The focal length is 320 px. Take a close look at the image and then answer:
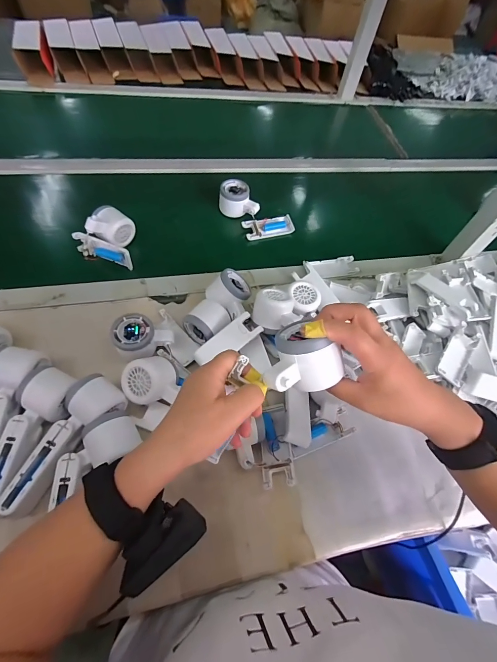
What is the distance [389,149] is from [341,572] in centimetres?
98.6

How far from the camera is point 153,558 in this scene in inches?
9.58

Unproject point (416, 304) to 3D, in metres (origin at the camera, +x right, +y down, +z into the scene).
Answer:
(0.275, -0.043, 0.523)

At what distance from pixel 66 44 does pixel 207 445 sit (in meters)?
1.064

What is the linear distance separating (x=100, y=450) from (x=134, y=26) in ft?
3.635

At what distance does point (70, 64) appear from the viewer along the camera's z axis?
2.657ft

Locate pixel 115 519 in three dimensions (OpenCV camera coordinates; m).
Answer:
(-0.099, 0.139, 0.237)

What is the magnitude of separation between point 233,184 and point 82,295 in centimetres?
35.4

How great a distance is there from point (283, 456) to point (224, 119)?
1.493m

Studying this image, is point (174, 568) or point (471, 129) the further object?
point (471, 129)

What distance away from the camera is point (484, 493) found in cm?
30.4

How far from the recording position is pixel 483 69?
3.390ft

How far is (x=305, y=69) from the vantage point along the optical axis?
943 millimetres

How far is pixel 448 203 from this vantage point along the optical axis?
2.313 feet

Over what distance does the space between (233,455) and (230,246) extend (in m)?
0.438

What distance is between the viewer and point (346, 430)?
446 mm

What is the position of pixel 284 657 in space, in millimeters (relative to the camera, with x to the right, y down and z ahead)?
(24, 217, 213)

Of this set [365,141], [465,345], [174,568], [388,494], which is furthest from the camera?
[365,141]

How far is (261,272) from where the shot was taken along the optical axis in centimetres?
59.6

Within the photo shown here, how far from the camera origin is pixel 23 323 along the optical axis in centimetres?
46.1

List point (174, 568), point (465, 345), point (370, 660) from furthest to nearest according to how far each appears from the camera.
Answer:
point (465, 345), point (174, 568), point (370, 660)

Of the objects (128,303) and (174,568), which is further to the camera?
(128,303)

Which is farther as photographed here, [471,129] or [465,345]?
[471,129]
